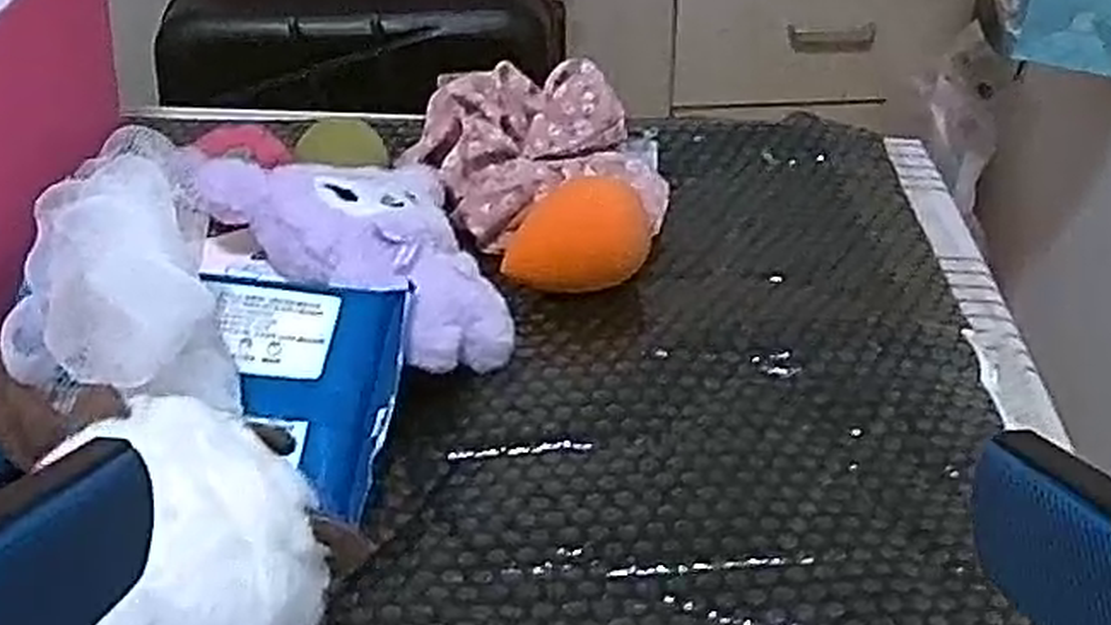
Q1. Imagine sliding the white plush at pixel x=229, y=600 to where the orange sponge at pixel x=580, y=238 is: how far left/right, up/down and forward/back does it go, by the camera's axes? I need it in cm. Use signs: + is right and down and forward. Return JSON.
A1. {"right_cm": 8.2, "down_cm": -7.2, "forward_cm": 17.8}

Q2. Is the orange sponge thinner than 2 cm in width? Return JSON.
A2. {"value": false}

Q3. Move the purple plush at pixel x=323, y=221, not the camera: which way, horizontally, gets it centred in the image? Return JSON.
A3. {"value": "right"}

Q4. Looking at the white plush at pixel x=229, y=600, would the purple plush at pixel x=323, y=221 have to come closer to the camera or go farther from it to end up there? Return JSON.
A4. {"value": "closer"}

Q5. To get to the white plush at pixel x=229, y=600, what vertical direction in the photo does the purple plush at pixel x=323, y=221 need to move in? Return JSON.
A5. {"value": "down"}

